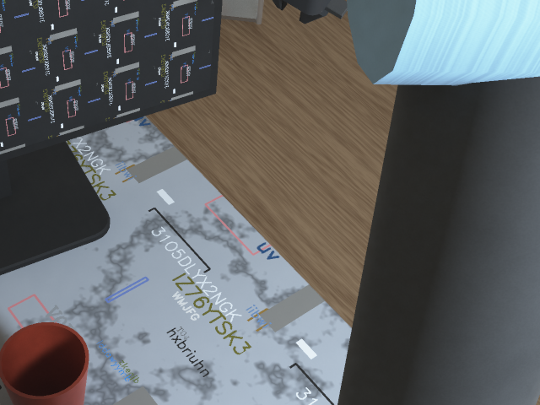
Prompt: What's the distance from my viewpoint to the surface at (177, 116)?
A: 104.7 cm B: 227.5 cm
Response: B

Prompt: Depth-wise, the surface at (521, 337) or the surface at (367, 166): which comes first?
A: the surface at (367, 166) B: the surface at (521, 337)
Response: B

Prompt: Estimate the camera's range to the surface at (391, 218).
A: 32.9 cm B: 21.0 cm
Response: A

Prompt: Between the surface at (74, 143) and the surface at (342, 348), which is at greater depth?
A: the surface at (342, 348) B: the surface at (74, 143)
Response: B

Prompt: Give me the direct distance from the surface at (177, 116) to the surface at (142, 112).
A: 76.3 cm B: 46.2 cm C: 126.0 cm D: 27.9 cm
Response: C

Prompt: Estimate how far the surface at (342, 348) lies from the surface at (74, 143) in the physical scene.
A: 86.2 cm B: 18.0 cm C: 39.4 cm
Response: C

